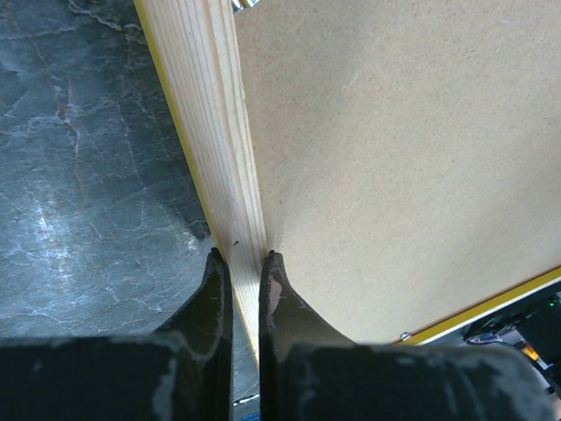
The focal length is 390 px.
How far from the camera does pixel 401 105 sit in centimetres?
13.1

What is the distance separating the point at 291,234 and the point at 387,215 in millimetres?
49

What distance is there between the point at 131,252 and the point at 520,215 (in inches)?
9.00

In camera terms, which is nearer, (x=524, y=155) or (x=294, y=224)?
(x=294, y=224)

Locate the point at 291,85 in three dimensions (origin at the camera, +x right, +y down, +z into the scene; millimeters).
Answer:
(3, -33, 106)

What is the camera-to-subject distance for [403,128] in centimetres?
13.9

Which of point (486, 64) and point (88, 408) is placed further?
point (486, 64)

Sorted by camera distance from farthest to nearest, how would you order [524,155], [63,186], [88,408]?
1. [524,155]
2. [63,186]
3. [88,408]

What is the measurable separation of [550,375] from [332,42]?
544 millimetres

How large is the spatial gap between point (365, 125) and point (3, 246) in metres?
0.117

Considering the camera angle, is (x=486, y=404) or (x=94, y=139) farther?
(x=94, y=139)

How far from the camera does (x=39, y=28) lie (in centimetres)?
7.4

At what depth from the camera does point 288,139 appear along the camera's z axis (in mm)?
120

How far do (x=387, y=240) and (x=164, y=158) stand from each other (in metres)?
0.126

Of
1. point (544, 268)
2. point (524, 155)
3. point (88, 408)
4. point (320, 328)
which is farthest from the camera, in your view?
point (544, 268)

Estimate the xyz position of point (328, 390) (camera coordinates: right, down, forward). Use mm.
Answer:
(4, 14, 32)

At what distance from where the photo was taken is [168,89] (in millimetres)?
89

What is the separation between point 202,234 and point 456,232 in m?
0.152

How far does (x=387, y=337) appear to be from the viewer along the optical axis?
332mm

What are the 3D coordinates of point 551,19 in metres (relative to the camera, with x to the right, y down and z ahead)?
(0.086, -0.061, 0.130)

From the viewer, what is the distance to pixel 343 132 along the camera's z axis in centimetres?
12.8

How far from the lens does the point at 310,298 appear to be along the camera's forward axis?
0.693 ft

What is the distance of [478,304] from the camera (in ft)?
1.231
